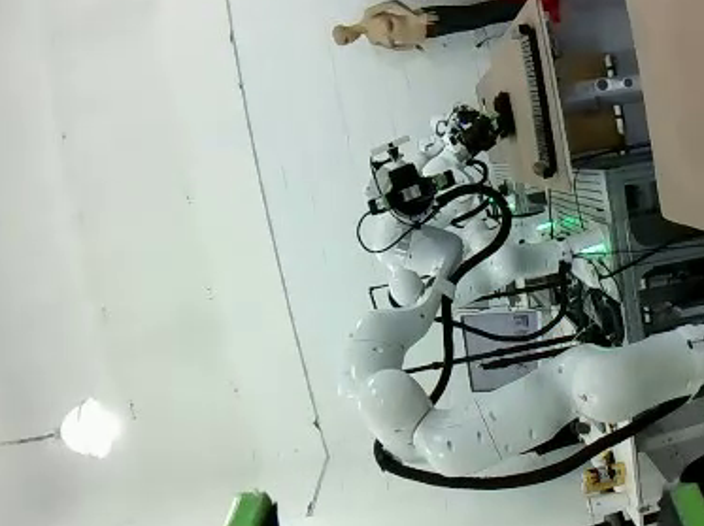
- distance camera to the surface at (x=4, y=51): 4.943 meters
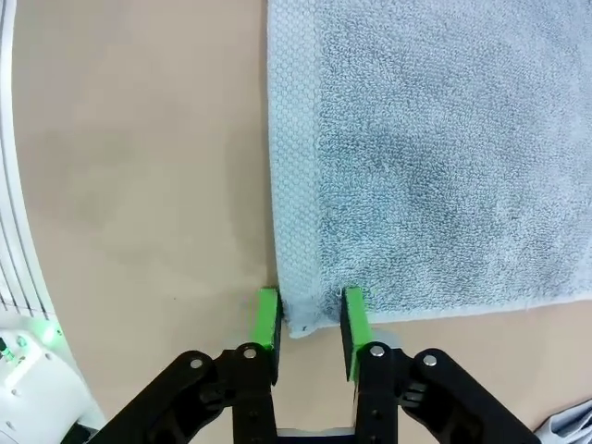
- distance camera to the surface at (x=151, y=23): 0.106 meters
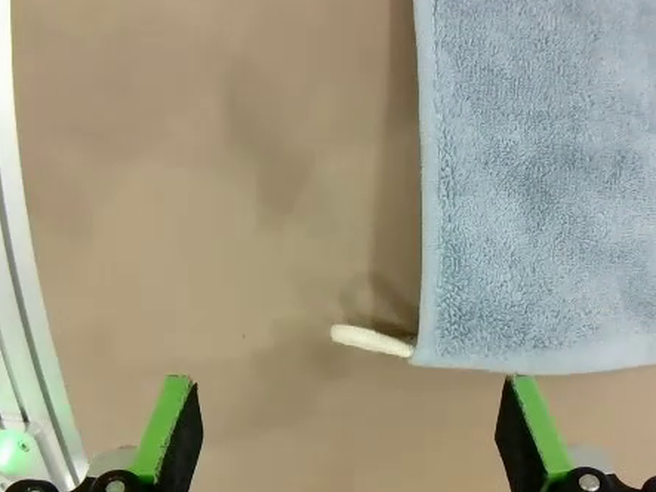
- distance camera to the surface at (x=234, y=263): 0.191 meters
